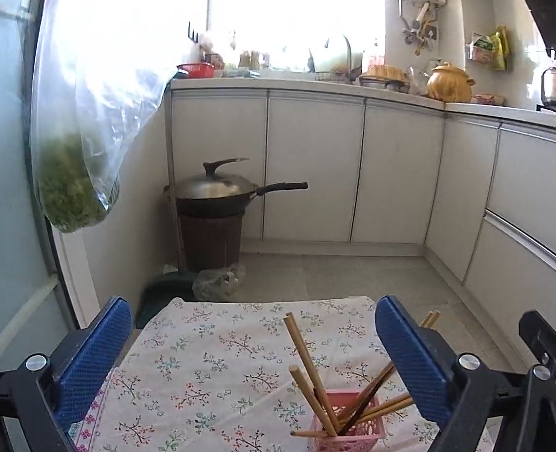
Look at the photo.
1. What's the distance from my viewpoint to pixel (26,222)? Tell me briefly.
Pixel (26,222) has a depth from the camera of 287 millimetres.
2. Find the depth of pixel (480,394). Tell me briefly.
Pixel (480,394) has a depth from the camera of 55 millimetres.
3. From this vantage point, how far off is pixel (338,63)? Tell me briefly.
Pixel (338,63) sits 1407 millimetres from the camera.
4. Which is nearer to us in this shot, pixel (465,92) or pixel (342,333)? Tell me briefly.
Of pixel (465,92) and pixel (342,333), the shallower in depth is pixel (342,333).
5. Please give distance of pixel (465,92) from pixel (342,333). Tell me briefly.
The vector from pixel (465,92) to pixel (342,333) has a length of 1154 millimetres.
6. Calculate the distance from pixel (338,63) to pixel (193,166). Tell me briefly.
Measured point to point, pixel (338,63) and pixel (193,166) are 934 millimetres apart.
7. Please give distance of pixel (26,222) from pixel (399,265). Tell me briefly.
The actual distance between pixel (26,222) and pixel (399,265) is close to 1418 millimetres.
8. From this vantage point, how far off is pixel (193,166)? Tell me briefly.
Pixel (193,166) lies at roughly 1198 millimetres from the camera.
